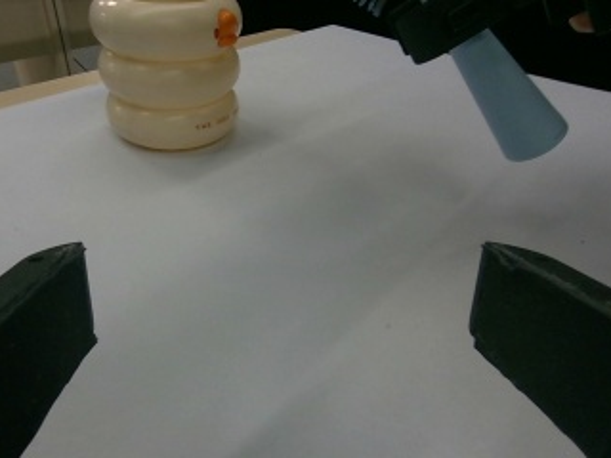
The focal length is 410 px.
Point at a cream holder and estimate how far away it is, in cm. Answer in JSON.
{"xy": [167, 73], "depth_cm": 27.2}
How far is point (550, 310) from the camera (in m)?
0.073
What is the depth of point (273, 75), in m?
0.458
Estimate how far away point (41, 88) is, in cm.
44.8
